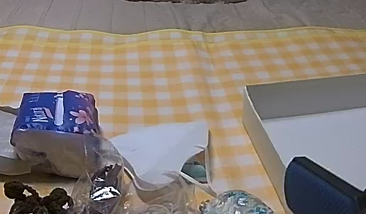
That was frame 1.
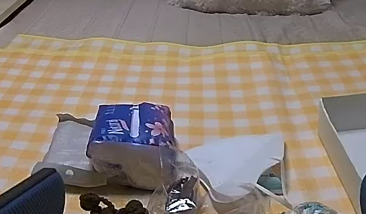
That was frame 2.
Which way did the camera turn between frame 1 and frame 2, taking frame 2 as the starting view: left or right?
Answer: Right.
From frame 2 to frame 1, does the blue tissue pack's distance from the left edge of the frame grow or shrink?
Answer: Shrink.
